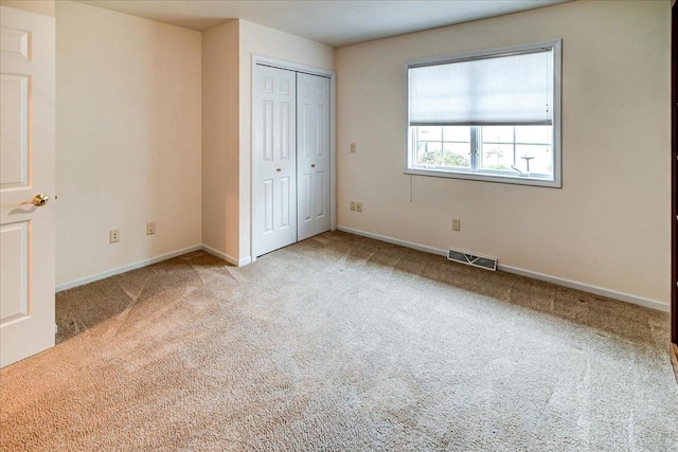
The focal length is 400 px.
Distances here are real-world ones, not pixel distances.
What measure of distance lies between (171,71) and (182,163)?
89 centimetres

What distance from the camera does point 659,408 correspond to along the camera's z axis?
188 cm

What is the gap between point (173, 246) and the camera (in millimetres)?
4125

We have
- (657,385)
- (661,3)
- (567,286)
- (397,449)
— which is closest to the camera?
(397,449)

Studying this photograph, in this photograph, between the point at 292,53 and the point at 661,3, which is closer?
the point at 661,3

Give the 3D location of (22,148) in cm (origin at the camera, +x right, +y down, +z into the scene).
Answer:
(-173, -42, 217)

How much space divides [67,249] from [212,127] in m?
1.72

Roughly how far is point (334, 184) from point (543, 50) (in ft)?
8.88

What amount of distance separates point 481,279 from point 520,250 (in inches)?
19.0

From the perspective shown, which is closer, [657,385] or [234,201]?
[657,385]

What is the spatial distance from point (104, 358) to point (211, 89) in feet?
9.06

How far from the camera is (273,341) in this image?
8.20 feet

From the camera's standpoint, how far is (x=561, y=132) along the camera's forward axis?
330 cm

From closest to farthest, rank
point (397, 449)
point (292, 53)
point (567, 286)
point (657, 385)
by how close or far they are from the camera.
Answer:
point (397, 449)
point (657, 385)
point (567, 286)
point (292, 53)

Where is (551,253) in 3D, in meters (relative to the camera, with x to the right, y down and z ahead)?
(1.86, 0.24, 3.49)

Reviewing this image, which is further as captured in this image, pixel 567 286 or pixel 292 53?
pixel 292 53

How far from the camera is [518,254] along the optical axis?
370cm

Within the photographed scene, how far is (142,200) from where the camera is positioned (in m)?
3.81

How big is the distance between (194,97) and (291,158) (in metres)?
1.18

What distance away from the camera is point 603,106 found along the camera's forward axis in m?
3.07

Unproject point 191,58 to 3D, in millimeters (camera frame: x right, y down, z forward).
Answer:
(-1494, -1692, 4020)

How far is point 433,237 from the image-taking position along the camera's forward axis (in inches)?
169

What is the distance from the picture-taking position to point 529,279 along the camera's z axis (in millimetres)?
3582
